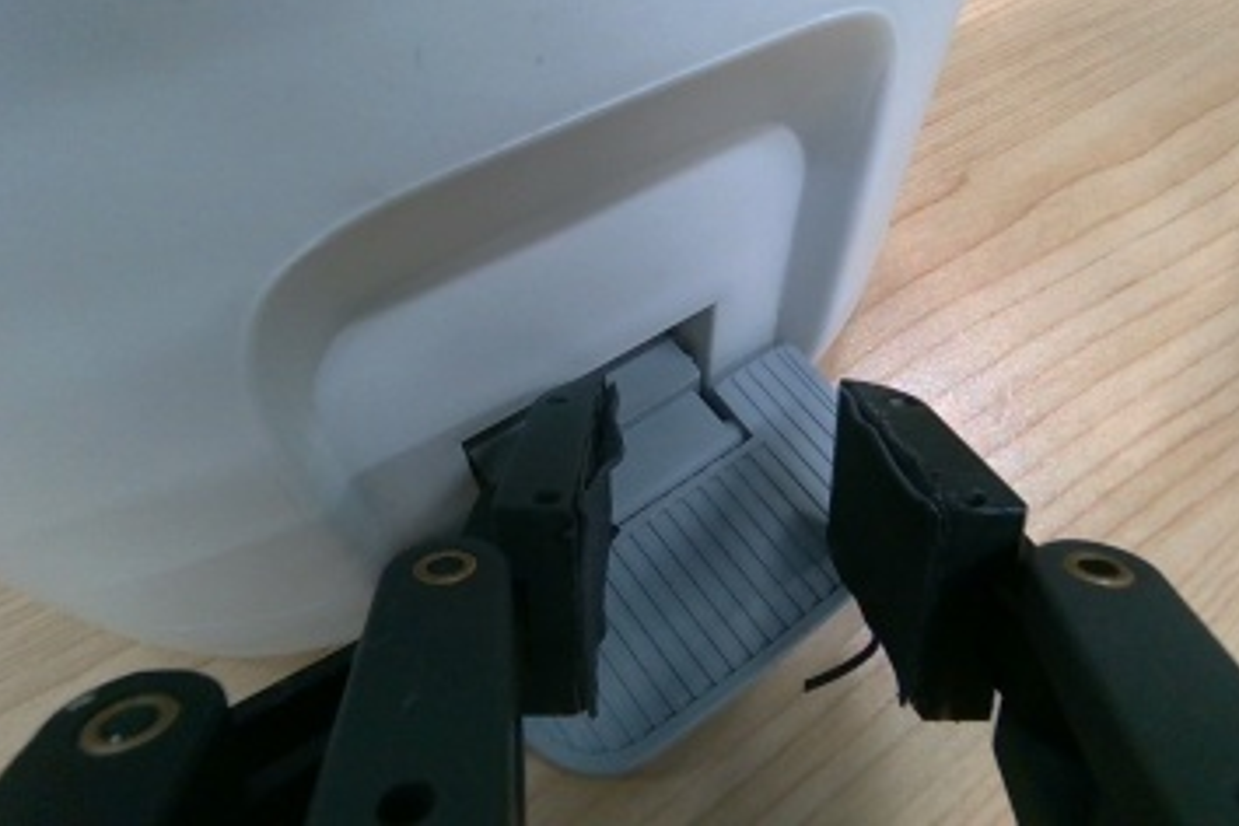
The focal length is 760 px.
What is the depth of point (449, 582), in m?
0.066
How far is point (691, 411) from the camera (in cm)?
10.8
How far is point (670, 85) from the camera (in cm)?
6.3
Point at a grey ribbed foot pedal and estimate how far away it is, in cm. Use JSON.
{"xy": [722, 582], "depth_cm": 9.5}
